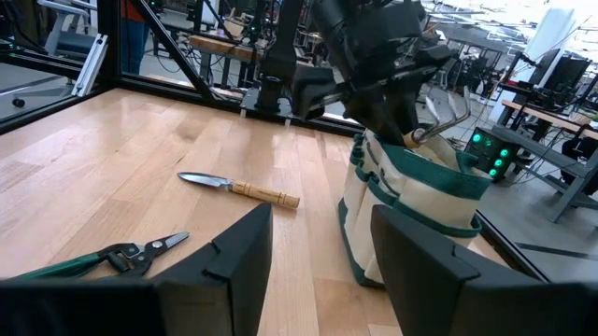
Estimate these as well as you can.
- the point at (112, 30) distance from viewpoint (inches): 24.5
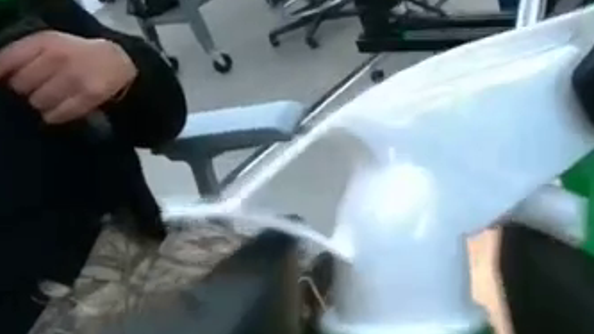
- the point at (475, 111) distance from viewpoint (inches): 3.2
